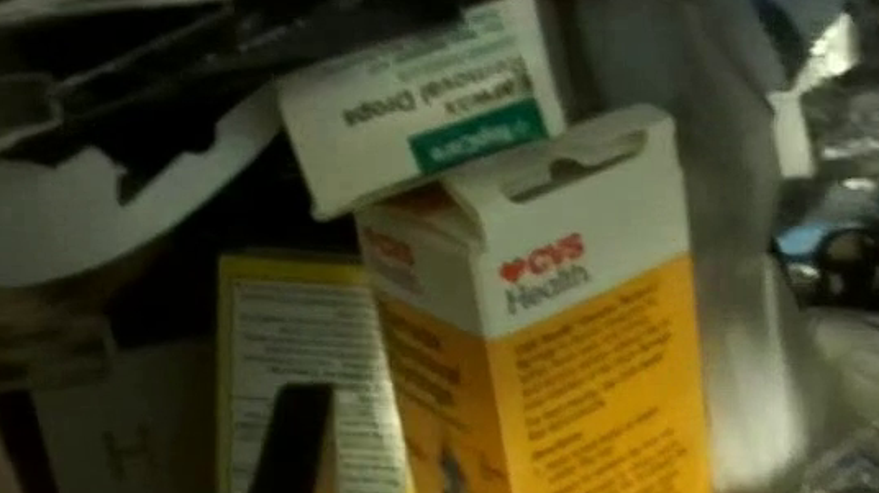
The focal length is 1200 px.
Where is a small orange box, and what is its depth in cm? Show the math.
Location: (602, 461)
Opposite edges: (407, 445), (701, 386)
Span in the image = √((701 − 407)² + (445 − 386)²) = 300 px
Actual span ≈ 5.9 cm
Depth = focal length × actual span / span in the image = 1200 × 5.9 / 300 = 23.6 cm
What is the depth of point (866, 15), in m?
0.261
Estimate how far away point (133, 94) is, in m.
0.186
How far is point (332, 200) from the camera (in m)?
0.201
